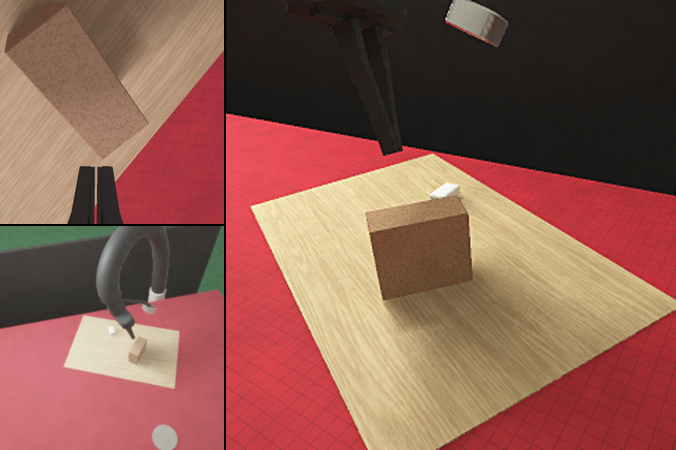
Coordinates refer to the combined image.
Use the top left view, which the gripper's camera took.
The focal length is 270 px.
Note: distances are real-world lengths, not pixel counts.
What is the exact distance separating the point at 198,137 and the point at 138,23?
0.166 m

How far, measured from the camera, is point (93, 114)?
181 millimetres

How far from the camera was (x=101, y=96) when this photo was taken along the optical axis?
7.00 inches

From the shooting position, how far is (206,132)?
1.116 ft

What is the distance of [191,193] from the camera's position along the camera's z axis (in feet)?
1.229

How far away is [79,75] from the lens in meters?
0.168

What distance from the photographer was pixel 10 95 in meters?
0.243

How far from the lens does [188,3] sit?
0.869 ft

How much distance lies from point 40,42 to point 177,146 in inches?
9.19

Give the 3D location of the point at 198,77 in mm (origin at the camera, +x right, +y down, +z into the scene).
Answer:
(97, -38, 302)

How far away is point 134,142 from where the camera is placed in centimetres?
30.8

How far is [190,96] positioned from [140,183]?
125 mm

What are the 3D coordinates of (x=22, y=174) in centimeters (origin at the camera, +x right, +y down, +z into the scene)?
(-9.4, 6.5, 27.7)

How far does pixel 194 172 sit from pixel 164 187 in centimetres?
4.7
